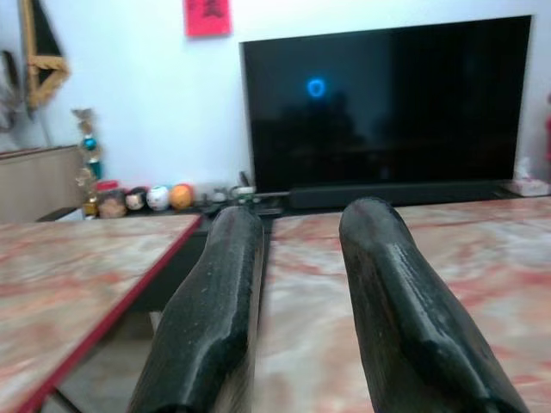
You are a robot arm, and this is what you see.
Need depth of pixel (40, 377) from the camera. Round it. 39 cm
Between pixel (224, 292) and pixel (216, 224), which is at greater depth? pixel (216, 224)
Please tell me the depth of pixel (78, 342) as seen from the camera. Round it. 45 cm
